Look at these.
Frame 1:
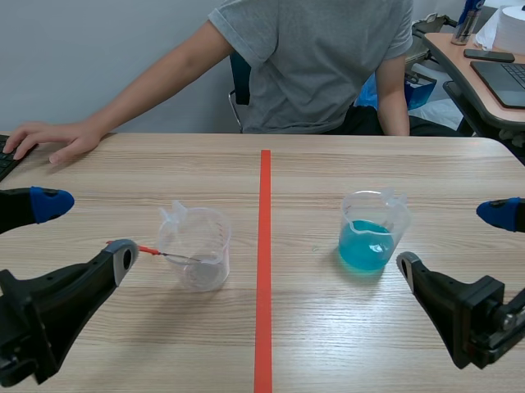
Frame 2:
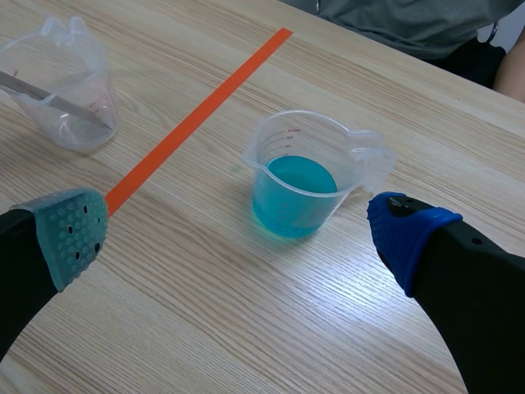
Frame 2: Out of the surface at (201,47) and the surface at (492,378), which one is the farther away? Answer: The surface at (201,47)
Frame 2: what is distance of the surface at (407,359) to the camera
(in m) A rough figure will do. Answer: 0.26 metres
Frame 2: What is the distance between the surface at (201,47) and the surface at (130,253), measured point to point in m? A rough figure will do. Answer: 0.30 metres
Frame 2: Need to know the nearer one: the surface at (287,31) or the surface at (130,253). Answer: The surface at (130,253)
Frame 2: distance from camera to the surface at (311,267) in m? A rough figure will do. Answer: 0.30 metres
